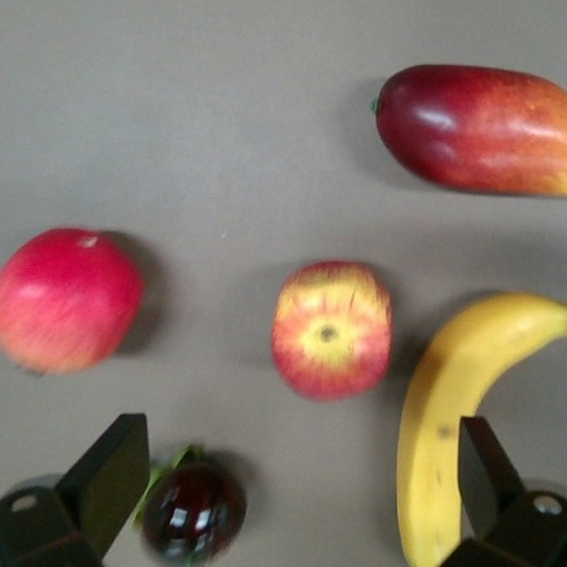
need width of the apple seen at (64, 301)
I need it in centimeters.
7.7 centimeters.
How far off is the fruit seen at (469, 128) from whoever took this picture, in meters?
0.258 meters.
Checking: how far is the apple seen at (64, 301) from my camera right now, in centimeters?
26.7 centimeters.
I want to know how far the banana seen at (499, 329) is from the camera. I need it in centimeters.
29.0 centimeters.
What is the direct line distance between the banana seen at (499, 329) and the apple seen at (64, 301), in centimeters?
23.1 centimeters.
